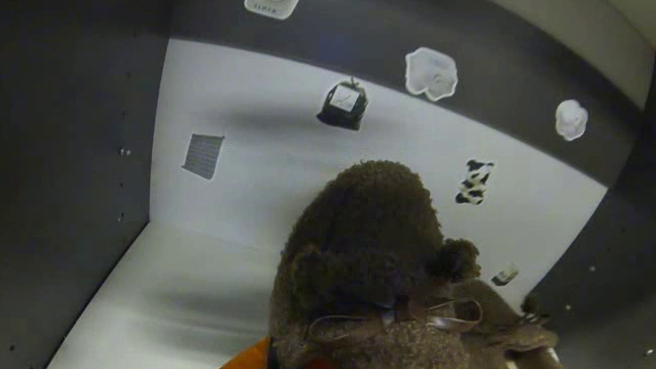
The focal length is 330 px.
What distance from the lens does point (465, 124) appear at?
259 millimetres

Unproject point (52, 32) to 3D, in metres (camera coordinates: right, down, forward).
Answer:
(-0.113, -0.078, 0.086)

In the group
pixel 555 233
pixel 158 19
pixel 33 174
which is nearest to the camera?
pixel 33 174

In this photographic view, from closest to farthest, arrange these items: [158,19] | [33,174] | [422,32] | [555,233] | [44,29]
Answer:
[44,29] → [33,174] → [158,19] → [422,32] → [555,233]

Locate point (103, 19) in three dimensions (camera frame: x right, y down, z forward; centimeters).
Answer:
(-11.2, -10.1, 11.8)

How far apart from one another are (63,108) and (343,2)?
0.200 meters

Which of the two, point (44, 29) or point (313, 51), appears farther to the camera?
point (313, 51)

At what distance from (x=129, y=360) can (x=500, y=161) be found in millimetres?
360

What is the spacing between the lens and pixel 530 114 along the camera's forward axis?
0.824 feet

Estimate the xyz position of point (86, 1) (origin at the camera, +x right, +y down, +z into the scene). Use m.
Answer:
(-0.108, -0.102, 0.097)

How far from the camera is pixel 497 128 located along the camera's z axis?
26.0 cm

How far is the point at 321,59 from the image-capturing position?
0.229 m

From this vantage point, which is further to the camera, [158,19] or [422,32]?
[422,32]

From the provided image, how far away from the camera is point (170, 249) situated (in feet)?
0.877

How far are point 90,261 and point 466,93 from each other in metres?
0.329

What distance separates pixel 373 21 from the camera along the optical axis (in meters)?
0.213

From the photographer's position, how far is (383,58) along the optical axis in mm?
230

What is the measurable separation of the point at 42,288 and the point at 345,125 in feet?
0.828

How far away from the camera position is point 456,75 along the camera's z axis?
23.6 cm

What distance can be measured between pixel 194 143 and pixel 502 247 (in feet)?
1.139

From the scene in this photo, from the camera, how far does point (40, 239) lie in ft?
0.389

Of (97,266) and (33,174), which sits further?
(97,266)

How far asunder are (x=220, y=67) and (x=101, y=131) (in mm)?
108
